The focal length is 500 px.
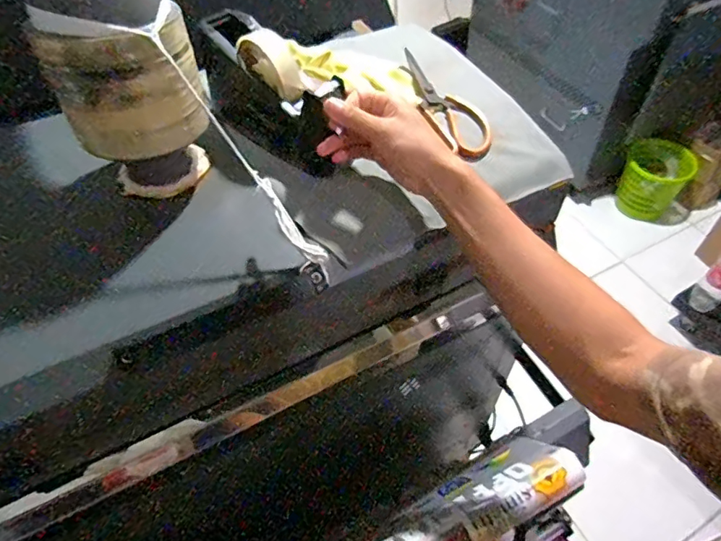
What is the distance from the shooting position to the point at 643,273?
1778 millimetres

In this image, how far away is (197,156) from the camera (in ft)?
1.845

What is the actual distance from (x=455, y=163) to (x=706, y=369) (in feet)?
0.881

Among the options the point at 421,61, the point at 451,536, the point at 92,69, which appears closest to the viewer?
the point at 92,69

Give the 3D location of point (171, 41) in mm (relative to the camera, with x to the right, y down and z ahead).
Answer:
(-163, -199, 447)

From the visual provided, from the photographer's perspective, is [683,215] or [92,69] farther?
[683,215]

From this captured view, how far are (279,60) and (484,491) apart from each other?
0.527 metres

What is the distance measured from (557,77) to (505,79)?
0.294 meters

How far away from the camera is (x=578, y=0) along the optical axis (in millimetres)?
1609

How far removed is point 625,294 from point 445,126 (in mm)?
1538

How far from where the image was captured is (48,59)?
1.419ft

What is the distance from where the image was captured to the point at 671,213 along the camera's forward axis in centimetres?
192.8

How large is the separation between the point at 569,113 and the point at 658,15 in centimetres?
40.7

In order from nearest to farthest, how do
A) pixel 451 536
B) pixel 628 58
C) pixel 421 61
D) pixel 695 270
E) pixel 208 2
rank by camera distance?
pixel 451 536, pixel 421 61, pixel 208 2, pixel 628 58, pixel 695 270

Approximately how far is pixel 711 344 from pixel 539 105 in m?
1.036

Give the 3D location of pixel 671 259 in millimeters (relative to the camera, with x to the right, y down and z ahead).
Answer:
(1187, -43, 1810)

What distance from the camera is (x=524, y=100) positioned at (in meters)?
1.905

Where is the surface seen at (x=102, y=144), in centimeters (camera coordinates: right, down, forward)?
(-23.8, -11.7, 48.3)

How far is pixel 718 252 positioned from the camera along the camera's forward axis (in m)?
1.654

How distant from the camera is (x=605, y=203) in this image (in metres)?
1.968

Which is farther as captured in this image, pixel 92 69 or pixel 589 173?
pixel 589 173

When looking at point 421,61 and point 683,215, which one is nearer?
point 421,61

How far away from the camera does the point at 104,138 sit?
1.573 feet
